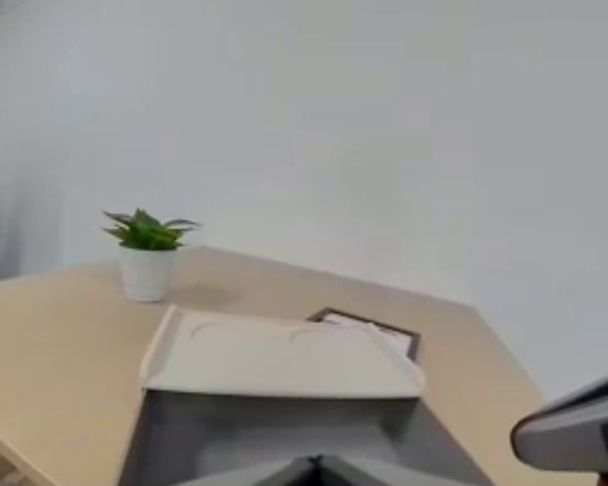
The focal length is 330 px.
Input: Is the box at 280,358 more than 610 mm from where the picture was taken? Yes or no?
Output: no
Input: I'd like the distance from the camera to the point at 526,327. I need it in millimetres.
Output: About 967 mm.
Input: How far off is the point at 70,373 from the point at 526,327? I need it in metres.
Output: Around 1.227 m, point to point.
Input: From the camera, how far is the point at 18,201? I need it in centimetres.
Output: Approximately 162.5 cm.
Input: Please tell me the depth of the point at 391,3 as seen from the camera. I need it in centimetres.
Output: 102.1 cm.
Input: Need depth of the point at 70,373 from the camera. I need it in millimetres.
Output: The depth is 299 mm.
